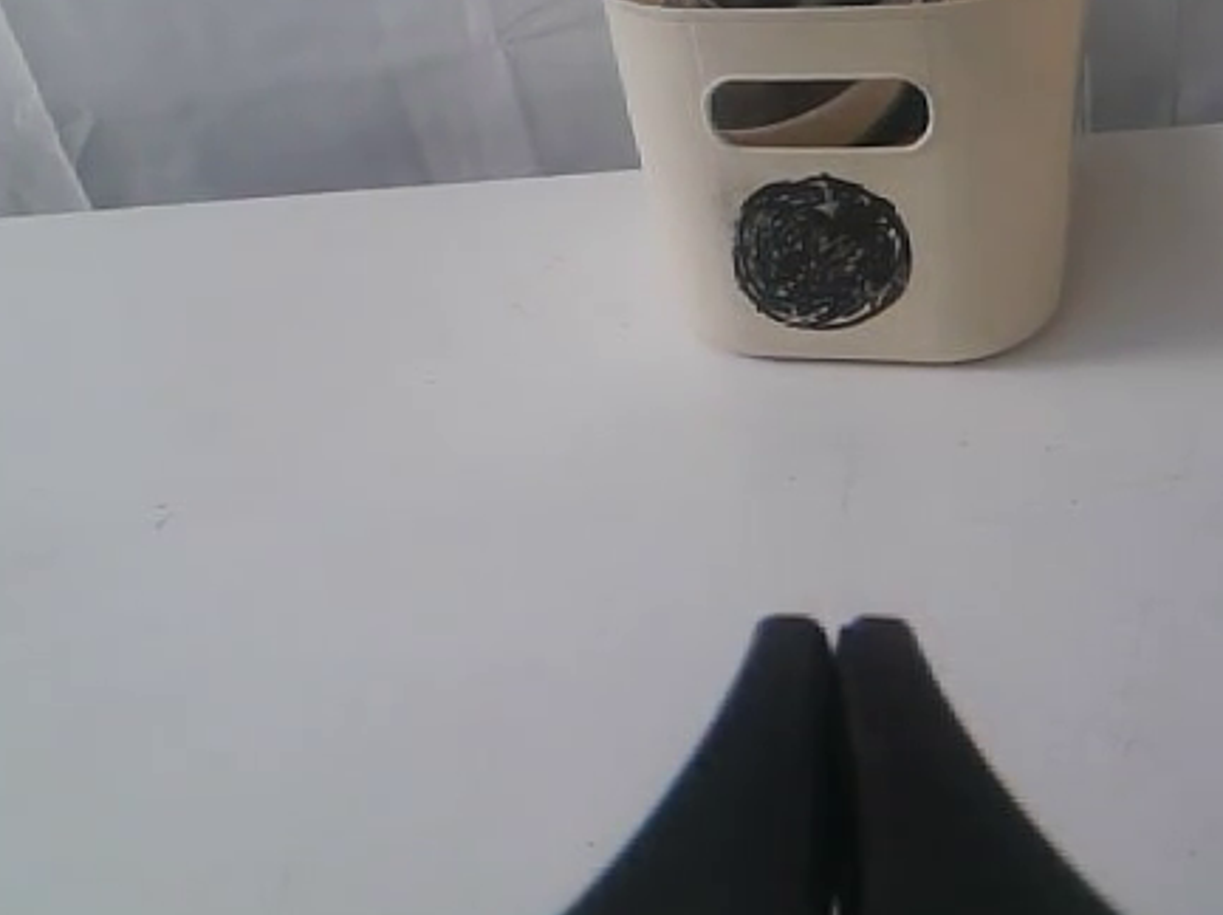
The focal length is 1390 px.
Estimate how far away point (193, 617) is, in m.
0.434
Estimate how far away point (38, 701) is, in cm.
40.5
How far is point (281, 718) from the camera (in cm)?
39.1
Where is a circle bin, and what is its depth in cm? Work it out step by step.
Pixel: (916, 252)
Endpoints: (628, 104), (1071, 104)
Apparent size = 1071 − 628 = 443 px
Actual size ≈ 15.6 cm
Depth = focal length × actual size / apparent size = 1390 × 15.6 / 443 = 48.9 cm
